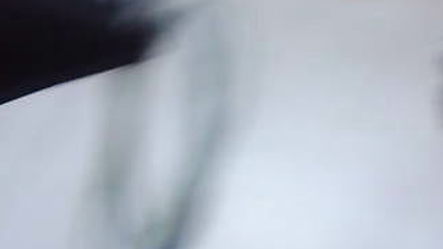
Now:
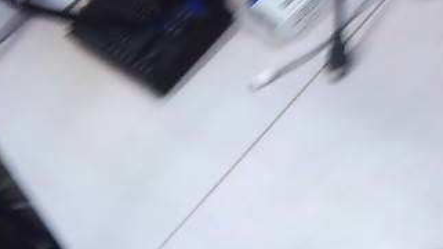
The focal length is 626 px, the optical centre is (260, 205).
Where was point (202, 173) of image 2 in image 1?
[16, 168]
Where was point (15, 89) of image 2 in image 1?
out of view
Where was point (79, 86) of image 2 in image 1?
out of view
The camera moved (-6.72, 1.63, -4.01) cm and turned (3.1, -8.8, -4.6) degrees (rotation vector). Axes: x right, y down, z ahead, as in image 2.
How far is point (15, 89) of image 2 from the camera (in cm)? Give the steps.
Match in image 1: out of view, so can't triangulate
Estimated depth ≈ 108.0 cm
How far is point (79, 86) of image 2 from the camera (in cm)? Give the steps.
Match in image 1: out of view, so can't triangulate
Estimated depth ≈ 93.3 cm
